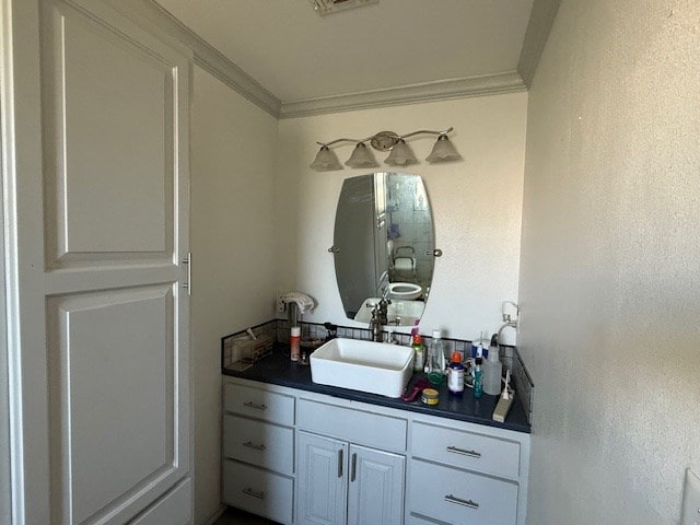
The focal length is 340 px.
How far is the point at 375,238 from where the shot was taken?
1999 millimetres

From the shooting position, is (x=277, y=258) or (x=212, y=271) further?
(x=277, y=258)

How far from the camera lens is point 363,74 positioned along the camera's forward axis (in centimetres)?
173

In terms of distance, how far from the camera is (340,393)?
5.06ft

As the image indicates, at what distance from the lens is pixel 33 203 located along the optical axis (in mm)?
702

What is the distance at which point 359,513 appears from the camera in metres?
1.55

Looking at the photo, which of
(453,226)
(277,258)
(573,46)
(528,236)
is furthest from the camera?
(277,258)

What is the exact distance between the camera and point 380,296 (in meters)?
2.00

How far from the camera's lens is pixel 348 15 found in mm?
1296

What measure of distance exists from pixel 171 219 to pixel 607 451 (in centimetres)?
119

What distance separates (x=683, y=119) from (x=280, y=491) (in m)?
1.97

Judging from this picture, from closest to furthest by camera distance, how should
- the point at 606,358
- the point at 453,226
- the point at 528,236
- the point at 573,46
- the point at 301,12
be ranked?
the point at 606,358 → the point at 573,46 → the point at 301,12 → the point at 528,236 → the point at 453,226

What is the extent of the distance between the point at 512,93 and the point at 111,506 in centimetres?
223

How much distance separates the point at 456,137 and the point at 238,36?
1143 millimetres

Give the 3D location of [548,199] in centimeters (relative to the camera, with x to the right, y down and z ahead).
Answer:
(67, -21, 116)

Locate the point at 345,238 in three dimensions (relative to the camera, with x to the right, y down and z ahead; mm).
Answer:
(-30, -142, 2061)

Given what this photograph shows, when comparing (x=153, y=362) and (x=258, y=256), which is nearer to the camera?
(x=153, y=362)

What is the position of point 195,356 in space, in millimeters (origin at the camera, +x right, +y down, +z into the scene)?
(-712, 430, 1574)

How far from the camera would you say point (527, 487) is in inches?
51.4

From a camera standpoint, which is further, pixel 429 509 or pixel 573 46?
pixel 429 509

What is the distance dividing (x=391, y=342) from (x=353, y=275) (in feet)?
1.47

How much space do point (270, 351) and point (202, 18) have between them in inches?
65.7

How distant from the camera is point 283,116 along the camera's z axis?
2.15 metres
